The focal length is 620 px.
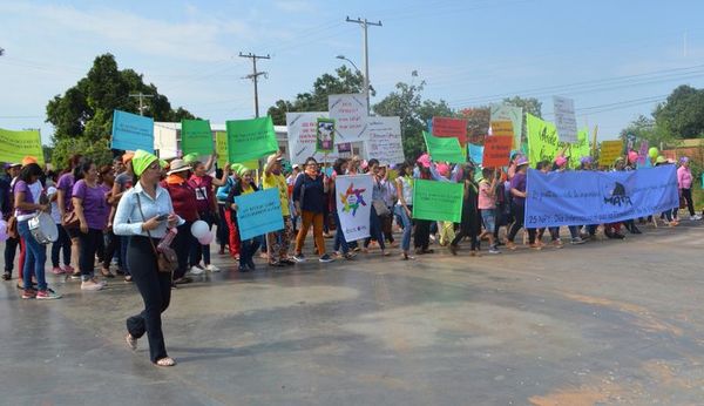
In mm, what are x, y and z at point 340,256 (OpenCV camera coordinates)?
(-204, 979, 11438)

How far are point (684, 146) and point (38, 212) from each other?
31232mm

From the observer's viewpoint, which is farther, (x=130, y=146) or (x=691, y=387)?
(x=130, y=146)

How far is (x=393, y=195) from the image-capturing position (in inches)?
495

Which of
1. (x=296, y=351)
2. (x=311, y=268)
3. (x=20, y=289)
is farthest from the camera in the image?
(x=311, y=268)

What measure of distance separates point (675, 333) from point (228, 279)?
5.90 m

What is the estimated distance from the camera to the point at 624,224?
1517cm

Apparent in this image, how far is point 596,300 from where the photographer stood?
7.47 m

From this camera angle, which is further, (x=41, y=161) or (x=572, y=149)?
(x=572, y=149)

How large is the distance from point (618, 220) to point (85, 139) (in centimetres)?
3557

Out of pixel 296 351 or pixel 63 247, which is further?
pixel 63 247

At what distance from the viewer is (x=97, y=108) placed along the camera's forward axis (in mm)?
42781

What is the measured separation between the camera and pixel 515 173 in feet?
40.8

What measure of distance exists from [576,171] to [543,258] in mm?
3228

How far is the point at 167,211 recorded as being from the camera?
539cm

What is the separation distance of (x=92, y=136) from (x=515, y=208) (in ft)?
114

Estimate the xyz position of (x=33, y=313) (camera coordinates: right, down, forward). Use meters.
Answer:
(-3.62, 1.26, 7.09)

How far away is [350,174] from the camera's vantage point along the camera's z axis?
11.8 metres

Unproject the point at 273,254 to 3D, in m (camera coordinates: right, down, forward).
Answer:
(-1.32, 0.86, 10.55)

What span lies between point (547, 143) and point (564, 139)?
4.05ft

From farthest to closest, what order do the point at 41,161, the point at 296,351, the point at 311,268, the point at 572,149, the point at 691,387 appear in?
the point at 572,149 → the point at 41,161 → the point at 311,268 → the point at 296,351 → the point at 691,387

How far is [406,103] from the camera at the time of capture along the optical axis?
51.2m

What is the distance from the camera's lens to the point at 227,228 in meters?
12.0
